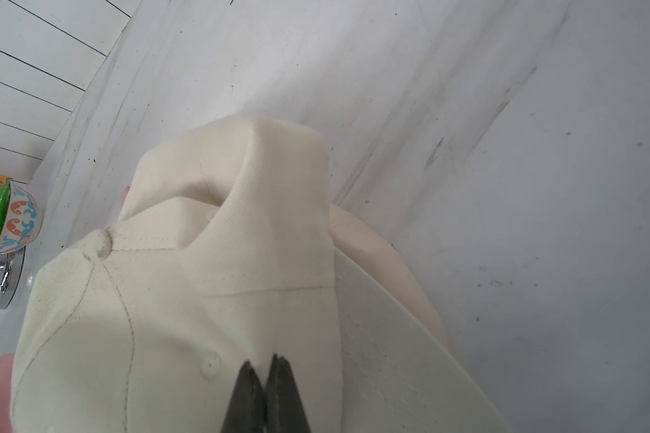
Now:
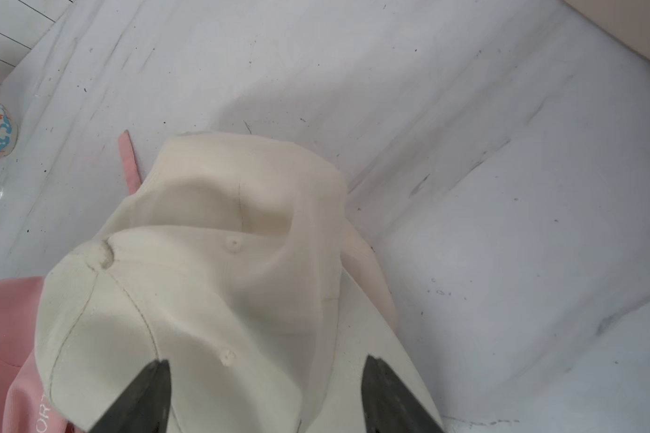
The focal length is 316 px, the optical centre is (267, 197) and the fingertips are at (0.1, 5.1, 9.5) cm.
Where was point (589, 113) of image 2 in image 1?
[634, 0]
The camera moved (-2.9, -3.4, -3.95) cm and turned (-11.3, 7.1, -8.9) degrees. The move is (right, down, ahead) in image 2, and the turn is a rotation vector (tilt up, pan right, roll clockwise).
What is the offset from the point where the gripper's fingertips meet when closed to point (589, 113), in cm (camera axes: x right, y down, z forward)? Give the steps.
Match in image 1: (634, 0)
Lens distortion: small
With the camera's turn undone = (634, 0) rotated by (11.3, -7.1, 8.9) degrees = (619, -3)
Shift in y = -3 − 113 = -116 px
Pixels from centre = -3 − 197 = -200 px
Depth = (focal length × move down − pixels from centre × move ahead) / shift = (316 × (-3.4) − (-200) × (-3.95)) / (-116) = (-1074.4 − 790) / (-116) = -1864.4 / (-116) = 16.1 cm
Right of the camera ≈ 16.5 cm
Down from the camera ≈ -4.0 cm
From the fingertips = (right, down, depth) − fingertips = (16.5, -4.0, 16.1) − (0.1, 5.1, 9.5) = (16.4, -9.1, 6.6) cm
If I closed now, would that point be between the fingertips? no
